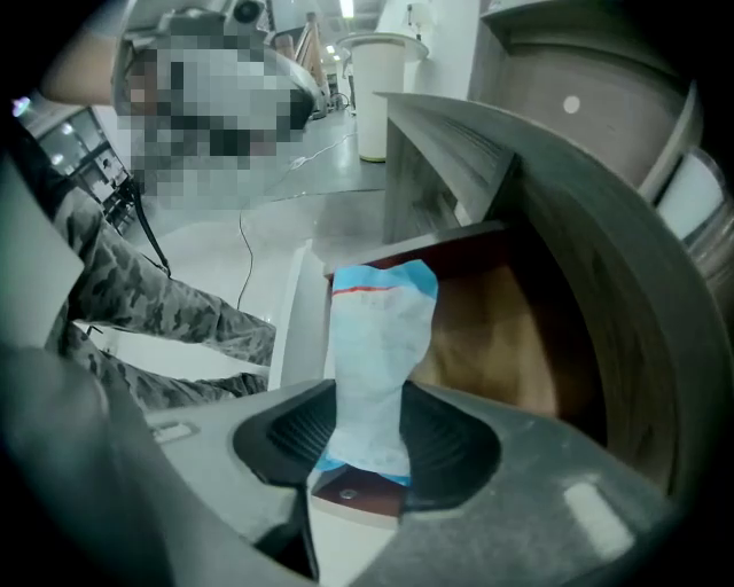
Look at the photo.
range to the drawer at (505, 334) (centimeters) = 12
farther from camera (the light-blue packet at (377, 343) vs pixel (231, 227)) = pixel (231, 227)
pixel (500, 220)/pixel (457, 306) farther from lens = pixel (457, 306)
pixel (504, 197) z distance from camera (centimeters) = 9
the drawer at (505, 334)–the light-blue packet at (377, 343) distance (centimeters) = 11
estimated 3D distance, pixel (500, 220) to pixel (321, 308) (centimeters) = 17
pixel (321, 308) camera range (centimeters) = 15
